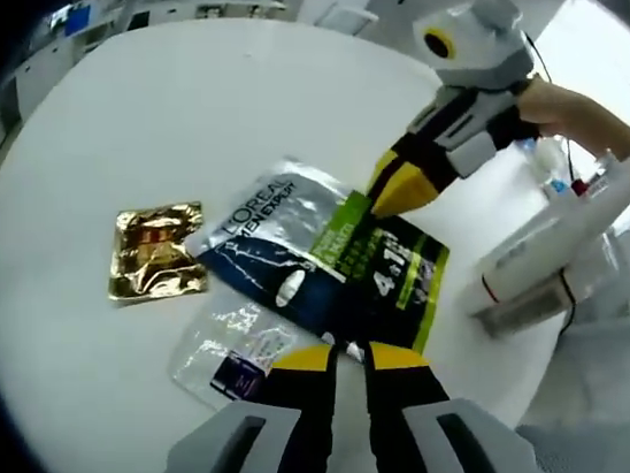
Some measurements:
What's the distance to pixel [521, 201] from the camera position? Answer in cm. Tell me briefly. About 33.1cm.
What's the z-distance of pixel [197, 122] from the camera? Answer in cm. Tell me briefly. Looks like 19.5cm.
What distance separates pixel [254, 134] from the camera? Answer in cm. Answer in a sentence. Pixel [254, 134] sits about 20.4cm away.
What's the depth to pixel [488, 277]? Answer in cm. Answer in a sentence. It's 13.5cm away.
